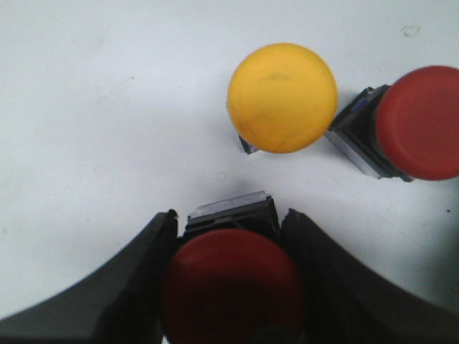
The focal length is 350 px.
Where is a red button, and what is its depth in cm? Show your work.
Pixel: (418, 110)
Endpoints: (417, 69), (417, 177)
Size in the image = 177 − 69 = 108 px
Actual size ≈ 3.6 cm
Depth = focal length × actual size / size in the image = 350 × 3.6 / 108 = 11.7 cm
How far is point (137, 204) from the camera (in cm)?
19.7
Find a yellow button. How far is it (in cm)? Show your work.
Pixel: (282, 94)
Endpoints: (230, 115), (334, 80)
Size in the image = √((334 − 230)² + (115 − 80)²) = 110 px
Actual size ≈ 3.8 cm
Depth = focal length × actual size / size in the image = 350 × 3.8 / 110 = 12.1 cm
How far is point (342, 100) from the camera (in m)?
0.190
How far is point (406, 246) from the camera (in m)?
0.191
